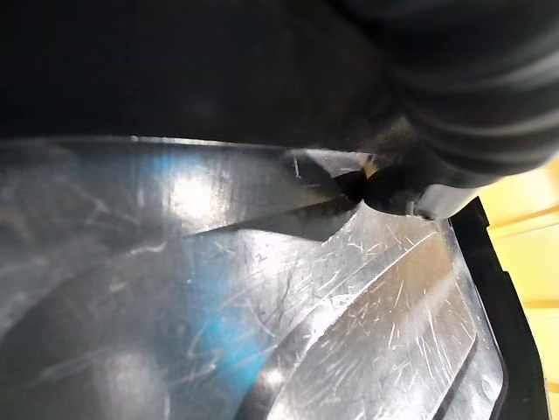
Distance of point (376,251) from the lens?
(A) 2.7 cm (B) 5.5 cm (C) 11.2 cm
C
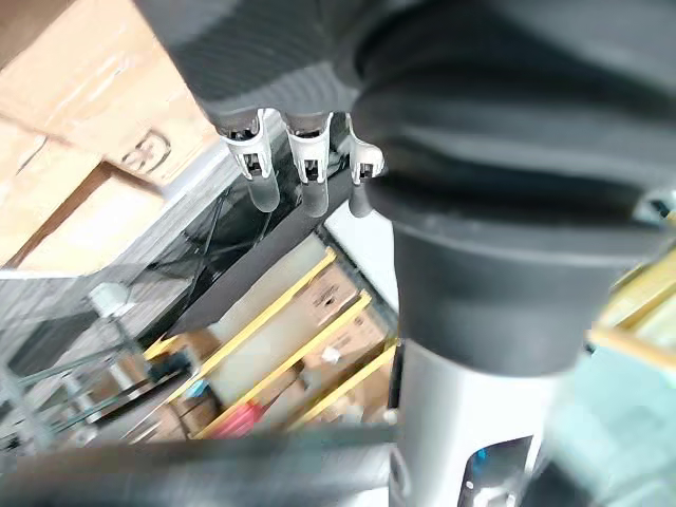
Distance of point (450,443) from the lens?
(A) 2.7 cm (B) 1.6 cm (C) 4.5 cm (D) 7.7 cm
D
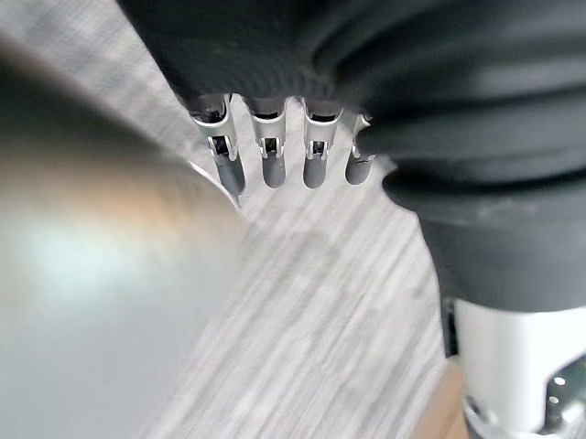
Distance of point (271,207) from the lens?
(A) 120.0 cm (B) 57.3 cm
B
